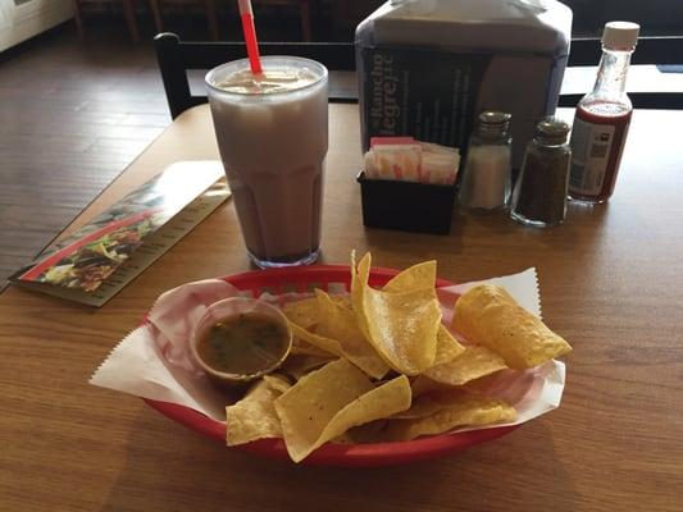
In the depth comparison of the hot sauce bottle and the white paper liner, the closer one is the white paper liner.
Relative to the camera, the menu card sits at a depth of 72.4 cm.
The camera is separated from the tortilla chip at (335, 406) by 52.5 cm.
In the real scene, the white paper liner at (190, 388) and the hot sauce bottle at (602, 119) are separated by 36.7 cm, point to point.
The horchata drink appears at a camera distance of 63.7 cm.
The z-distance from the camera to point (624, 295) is 64.4 cm.
